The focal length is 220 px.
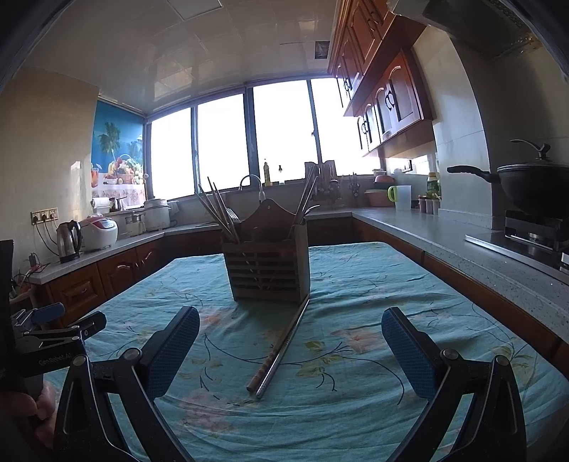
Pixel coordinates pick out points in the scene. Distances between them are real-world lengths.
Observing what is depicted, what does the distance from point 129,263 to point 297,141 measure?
72.59 inches

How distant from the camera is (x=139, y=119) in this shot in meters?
1.874

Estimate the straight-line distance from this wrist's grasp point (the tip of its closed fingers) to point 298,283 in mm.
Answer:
237

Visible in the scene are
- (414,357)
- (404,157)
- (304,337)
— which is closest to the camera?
(414,357)

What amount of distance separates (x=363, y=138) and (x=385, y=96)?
672 mm

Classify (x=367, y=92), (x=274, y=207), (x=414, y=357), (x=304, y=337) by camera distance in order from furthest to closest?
1. (x=367, y=92)
2. (x=274, y=207)
3. (x=304, y=337)
4. (x=414, y=357)

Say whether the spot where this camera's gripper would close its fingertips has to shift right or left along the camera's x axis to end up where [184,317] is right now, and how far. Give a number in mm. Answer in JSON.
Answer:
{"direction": "left", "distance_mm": 49}

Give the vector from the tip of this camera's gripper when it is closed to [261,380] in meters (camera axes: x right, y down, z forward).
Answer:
(-0.031, 0.110, 0.071)

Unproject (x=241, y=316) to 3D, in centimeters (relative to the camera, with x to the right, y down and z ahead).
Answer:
(-8.0, 12.2, 34.9)

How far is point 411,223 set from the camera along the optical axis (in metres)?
0.746

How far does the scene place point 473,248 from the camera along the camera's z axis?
14.26 inches

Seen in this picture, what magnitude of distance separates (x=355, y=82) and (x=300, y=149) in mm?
945

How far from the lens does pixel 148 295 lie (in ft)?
1.479

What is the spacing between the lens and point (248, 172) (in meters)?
2.146

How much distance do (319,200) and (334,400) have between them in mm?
1723

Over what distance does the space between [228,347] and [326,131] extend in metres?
2.214

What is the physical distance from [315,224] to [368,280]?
1.045 m

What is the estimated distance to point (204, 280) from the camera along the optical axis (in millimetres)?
538

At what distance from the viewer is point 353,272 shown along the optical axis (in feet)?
1.610

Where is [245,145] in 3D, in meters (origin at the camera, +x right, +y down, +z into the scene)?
(-0.451, -1.022, 2.097)

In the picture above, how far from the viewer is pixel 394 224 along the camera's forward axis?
75.5 cm

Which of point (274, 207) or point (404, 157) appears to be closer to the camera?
point (274, 207)

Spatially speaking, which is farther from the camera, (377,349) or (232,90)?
(232,90)

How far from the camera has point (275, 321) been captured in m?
0.326

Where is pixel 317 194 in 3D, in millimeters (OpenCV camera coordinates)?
(233, -404, 1775)

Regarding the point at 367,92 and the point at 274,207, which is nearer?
the point at 274,207

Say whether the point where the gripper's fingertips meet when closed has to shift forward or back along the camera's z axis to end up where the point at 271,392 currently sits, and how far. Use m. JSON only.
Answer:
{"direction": "forward", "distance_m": 0.056}
